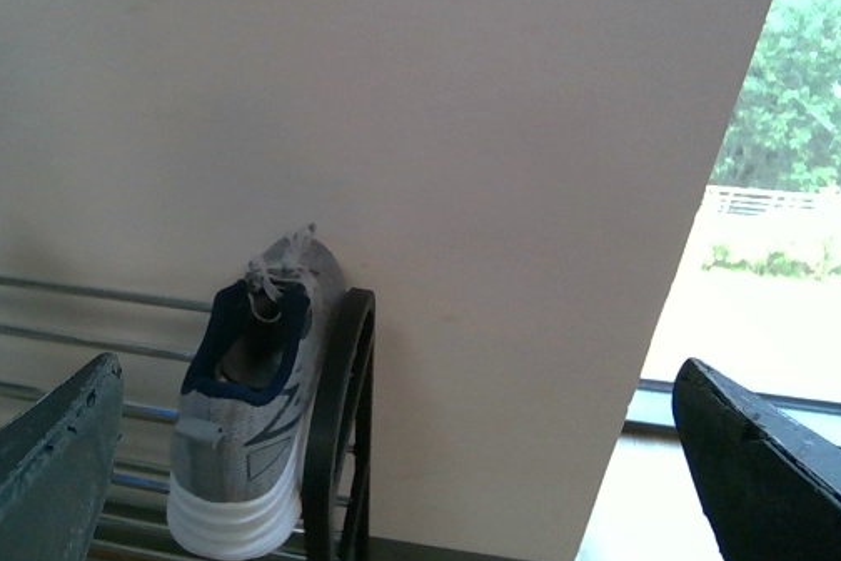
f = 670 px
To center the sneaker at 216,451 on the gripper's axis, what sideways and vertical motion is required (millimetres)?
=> left 77 mm; down 212 mm
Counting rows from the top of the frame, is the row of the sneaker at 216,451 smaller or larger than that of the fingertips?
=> larger
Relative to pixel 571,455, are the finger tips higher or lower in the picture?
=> higher
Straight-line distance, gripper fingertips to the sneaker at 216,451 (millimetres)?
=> 283 mm
